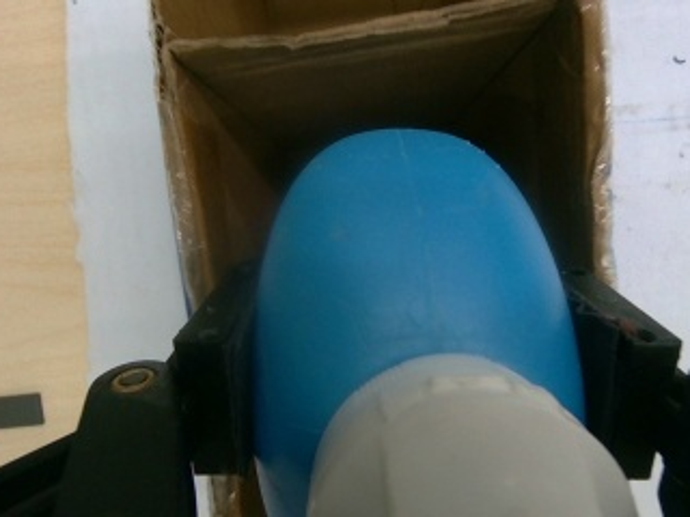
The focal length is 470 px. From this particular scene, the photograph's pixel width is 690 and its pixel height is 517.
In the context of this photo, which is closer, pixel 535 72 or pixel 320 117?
pixel 535 72

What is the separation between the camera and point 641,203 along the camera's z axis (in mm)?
262

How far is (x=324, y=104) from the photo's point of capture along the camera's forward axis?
6.23 inches

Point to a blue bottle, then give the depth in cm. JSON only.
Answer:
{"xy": [419, 270], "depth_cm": 7.4}

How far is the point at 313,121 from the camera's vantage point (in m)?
0.182

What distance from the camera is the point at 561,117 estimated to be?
0.115m

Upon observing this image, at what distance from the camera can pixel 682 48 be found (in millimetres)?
257

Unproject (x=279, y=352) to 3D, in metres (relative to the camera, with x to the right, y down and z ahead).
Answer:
(-0.011, 0.015, 0.076)

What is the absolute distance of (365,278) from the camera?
7.4cm

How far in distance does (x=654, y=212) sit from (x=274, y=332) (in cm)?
26.7

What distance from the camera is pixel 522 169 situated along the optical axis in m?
0.144

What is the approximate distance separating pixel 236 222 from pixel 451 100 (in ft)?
0.302

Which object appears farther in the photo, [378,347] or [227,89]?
[227,89]

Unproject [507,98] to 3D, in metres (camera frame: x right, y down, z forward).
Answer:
(0.053, -0.052, 0.150)

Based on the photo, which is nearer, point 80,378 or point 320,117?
point 320,117

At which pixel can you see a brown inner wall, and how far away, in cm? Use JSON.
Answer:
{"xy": [225, 162], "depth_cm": 13.8}

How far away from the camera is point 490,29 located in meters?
0.113

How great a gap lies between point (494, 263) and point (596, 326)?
2.1cm

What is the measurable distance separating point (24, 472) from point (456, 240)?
71mm

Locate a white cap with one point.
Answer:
[462,442]
